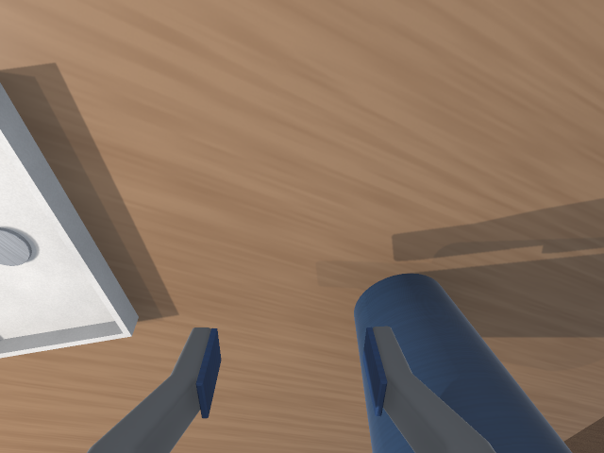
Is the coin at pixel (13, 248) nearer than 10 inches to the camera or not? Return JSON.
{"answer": true}
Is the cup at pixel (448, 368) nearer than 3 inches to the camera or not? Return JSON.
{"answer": false}
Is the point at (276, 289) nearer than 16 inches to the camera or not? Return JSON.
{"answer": true}
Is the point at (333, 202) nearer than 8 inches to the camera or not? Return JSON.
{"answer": true}
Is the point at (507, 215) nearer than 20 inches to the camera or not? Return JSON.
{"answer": true}
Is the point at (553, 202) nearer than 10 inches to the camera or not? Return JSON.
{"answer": true}
